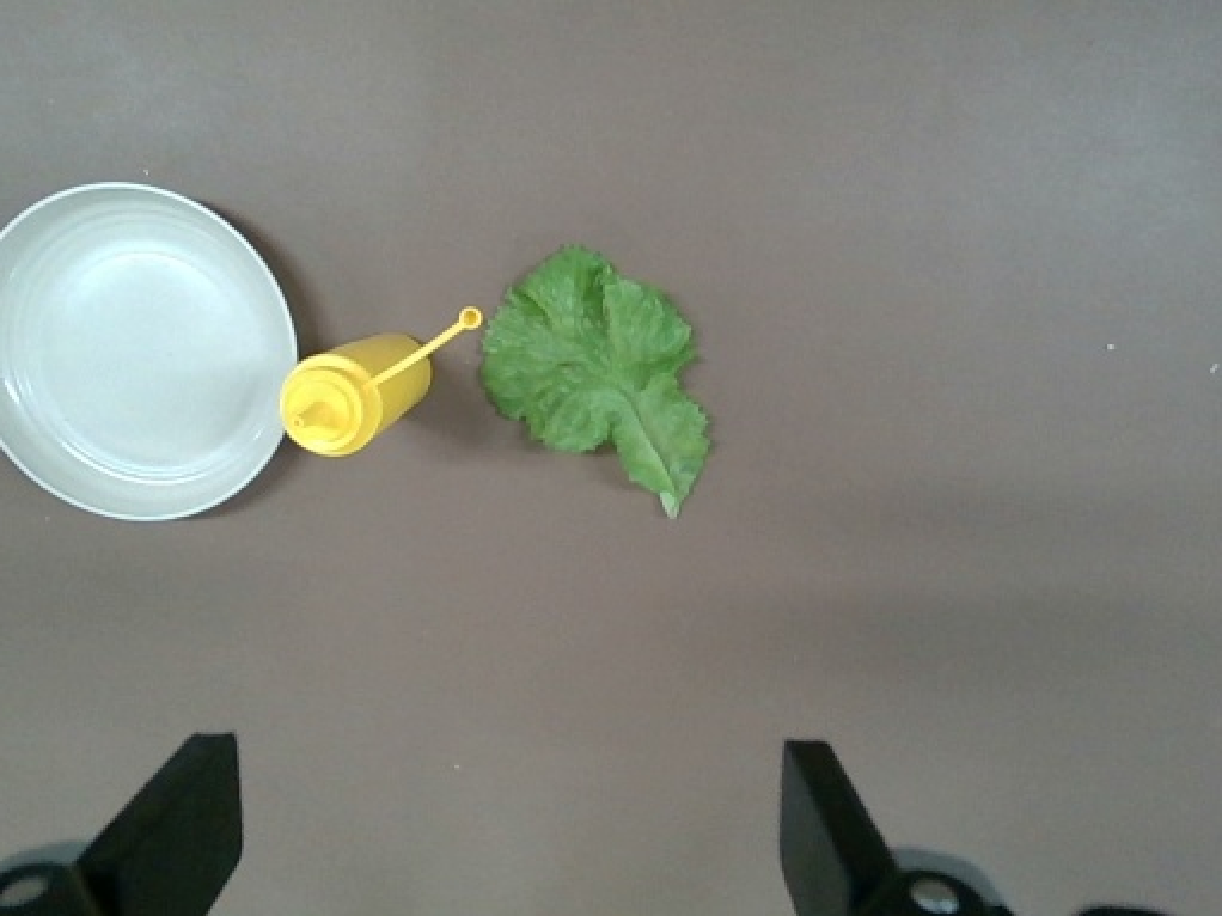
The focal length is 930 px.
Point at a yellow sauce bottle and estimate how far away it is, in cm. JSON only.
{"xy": [359, 393], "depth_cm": 41.3}
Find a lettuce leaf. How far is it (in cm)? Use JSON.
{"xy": [599, 371], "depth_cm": 54.7}
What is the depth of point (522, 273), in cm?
54.9
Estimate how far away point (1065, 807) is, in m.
0.608
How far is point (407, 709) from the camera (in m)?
0.602
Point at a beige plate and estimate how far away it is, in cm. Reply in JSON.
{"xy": [25, 362], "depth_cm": 55.3}
